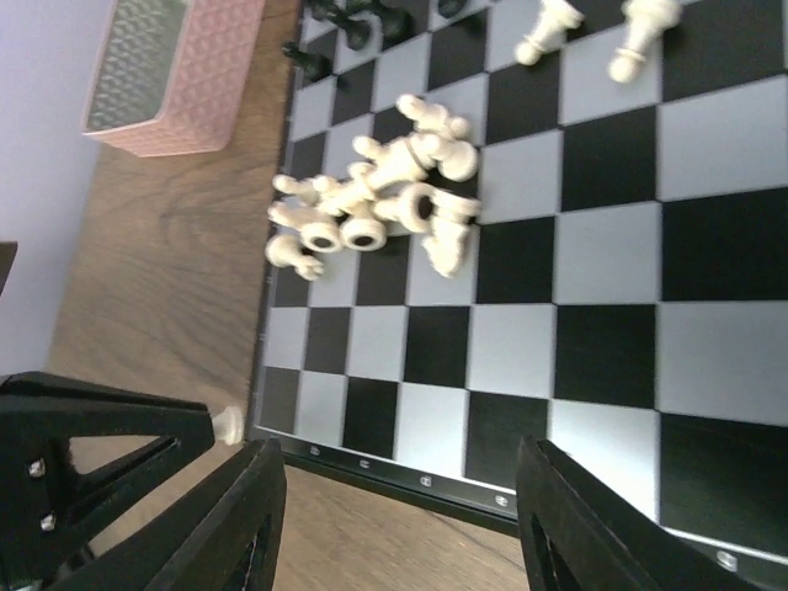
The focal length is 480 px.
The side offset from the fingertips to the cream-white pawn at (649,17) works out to 3 in right.
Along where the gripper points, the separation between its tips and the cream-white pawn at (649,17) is 4 in.
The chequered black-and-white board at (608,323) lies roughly 4 in from the fingertips.
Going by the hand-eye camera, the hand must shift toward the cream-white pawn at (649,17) up.
